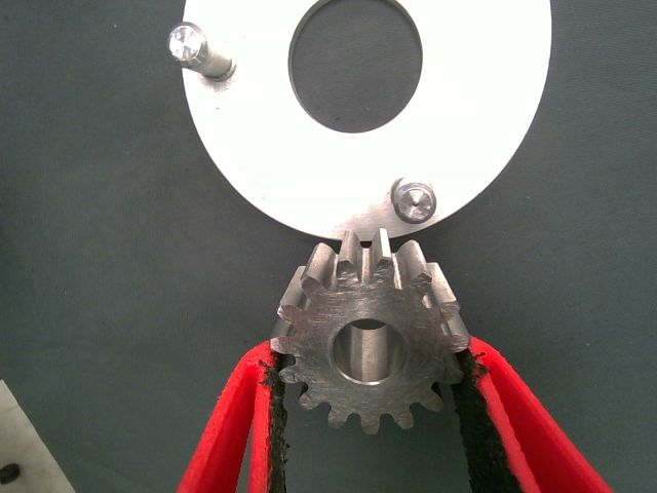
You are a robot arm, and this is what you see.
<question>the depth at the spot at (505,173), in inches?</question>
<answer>5.9 in.</answer>
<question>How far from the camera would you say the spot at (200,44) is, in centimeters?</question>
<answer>12.5 cm.</answer>
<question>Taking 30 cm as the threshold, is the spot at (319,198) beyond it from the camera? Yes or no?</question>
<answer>No.</answer>
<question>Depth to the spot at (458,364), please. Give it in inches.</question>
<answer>3.2 in.</answer>
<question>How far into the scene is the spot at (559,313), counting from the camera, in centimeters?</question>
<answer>16.4 cm.</answer>
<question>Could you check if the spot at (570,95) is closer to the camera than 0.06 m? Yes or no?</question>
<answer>No.</answer>
